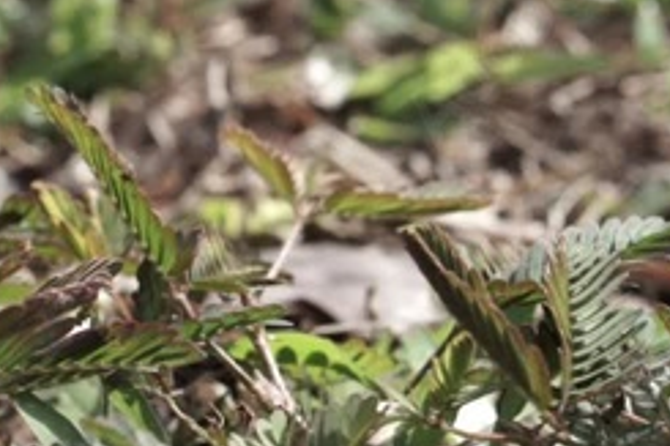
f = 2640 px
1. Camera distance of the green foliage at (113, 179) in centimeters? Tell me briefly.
About 49.7 cm.
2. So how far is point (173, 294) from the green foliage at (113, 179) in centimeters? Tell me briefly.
~2.5 cm
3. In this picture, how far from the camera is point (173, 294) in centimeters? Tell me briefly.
It's roughly 50.1 cm from the lens.
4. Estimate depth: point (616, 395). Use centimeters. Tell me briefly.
Its depth is about 48.1 cm.
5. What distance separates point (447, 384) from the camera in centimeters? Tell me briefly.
Its depth is about 49.0 cm.
